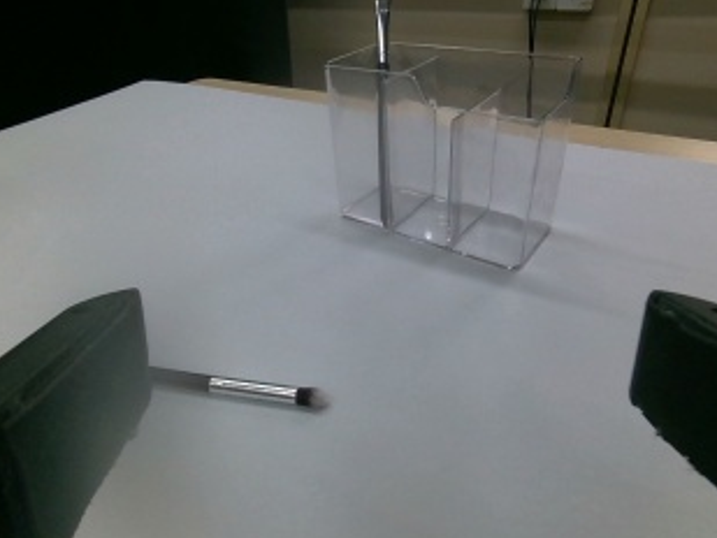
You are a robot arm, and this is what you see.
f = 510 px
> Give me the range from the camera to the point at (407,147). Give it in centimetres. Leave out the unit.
28.1
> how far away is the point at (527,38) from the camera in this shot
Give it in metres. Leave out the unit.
1.391
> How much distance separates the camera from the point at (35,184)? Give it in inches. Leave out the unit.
16.8
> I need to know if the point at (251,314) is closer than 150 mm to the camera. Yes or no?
no
